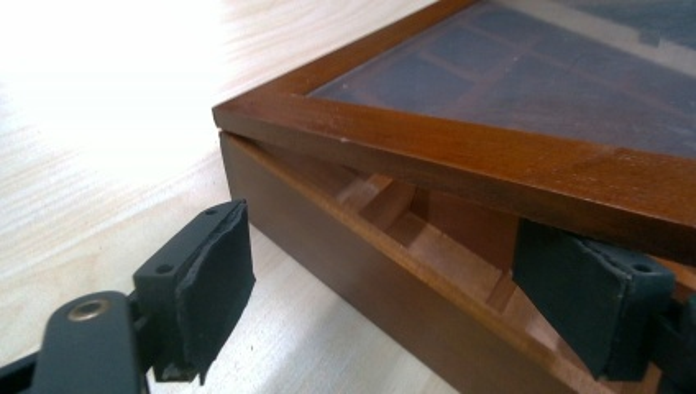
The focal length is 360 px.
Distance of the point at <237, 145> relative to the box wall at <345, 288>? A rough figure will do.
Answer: approx 7 centimeters
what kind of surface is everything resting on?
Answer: A pale surface with a light wood-grain pattern.
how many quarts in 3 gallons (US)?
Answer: 3 US gallons is 12 quarts.
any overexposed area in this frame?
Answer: Yes, the upper left is blown out.
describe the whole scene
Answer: A brown wooden box with a clear-paneled lid sits at an angle, with the lid slightly raised so the divided interior shows. Two black gripper fingers come in from the lower left and right, with the right one reaching into the gap under the lid. Bright light washes out the upper left of the view.
